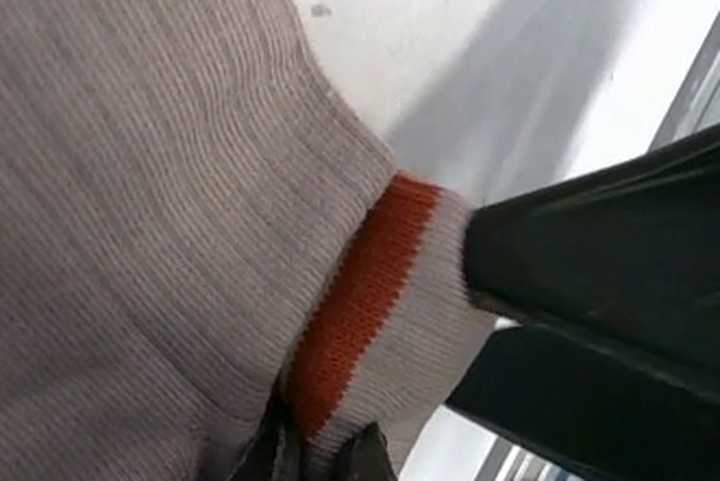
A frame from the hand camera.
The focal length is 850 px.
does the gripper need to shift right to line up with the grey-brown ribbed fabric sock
No.
